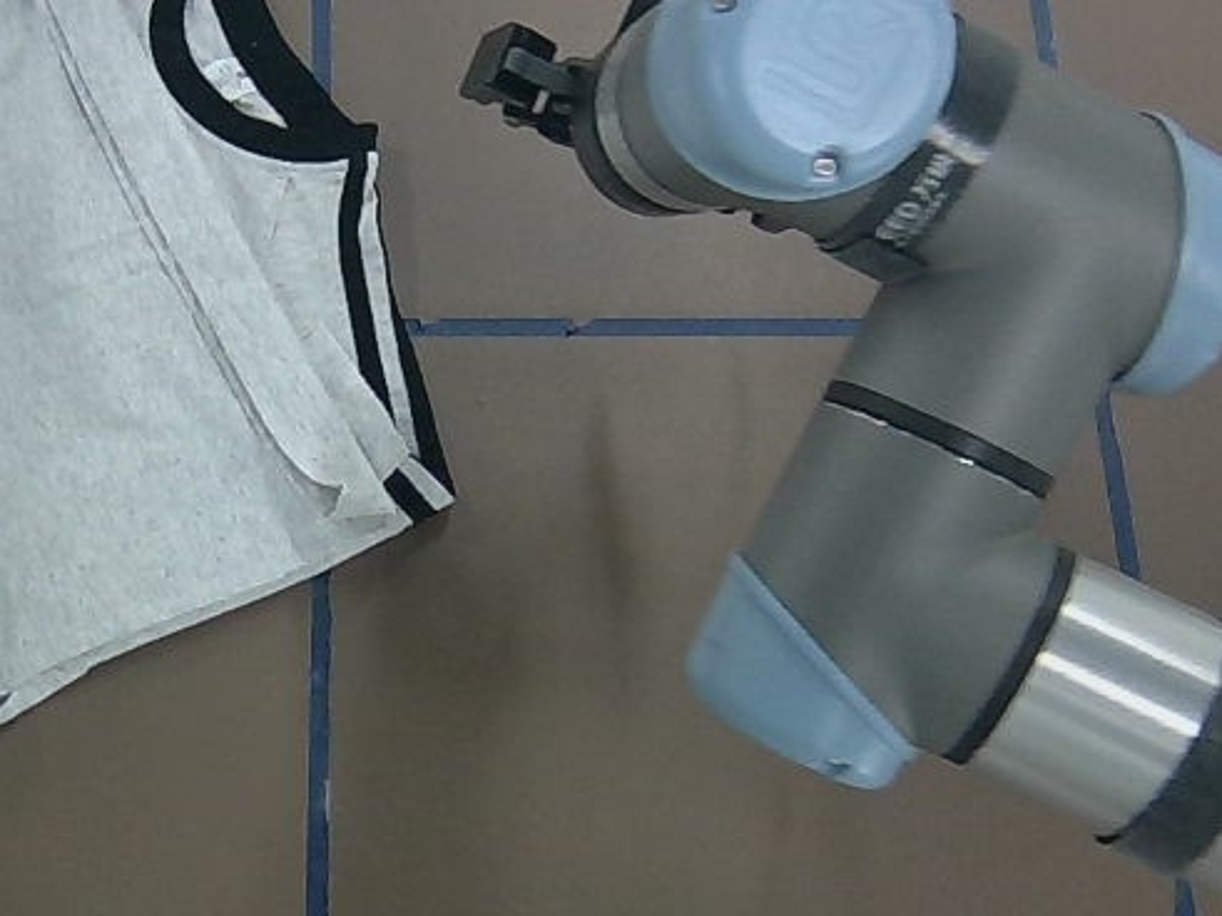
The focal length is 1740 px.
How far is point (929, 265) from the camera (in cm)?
52.7
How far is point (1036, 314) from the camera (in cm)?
51.1
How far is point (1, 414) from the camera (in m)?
0.870
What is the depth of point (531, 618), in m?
0.845
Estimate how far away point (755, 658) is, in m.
0.533
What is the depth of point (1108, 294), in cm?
51.3
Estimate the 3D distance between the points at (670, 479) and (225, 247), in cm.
25.5
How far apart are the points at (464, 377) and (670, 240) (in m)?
0.139
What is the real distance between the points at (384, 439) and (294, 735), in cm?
15.1
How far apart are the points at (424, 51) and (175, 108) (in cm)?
14.4
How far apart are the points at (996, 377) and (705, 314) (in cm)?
39.4
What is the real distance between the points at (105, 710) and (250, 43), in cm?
38.2
